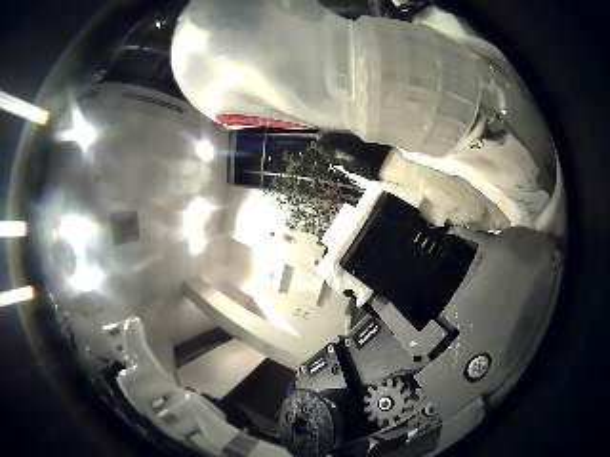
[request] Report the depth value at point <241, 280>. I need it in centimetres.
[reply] About 422 cm
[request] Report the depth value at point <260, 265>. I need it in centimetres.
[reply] About 397 cm
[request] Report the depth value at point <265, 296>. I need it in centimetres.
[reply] About 399 cm
